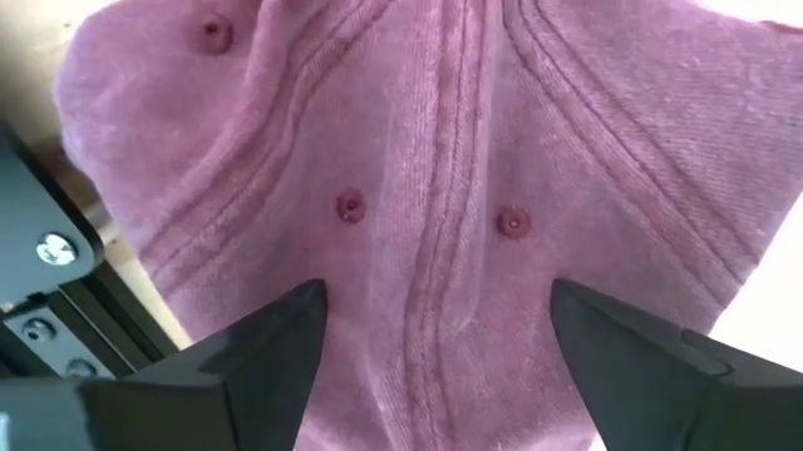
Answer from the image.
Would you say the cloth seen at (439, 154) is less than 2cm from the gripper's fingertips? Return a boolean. False
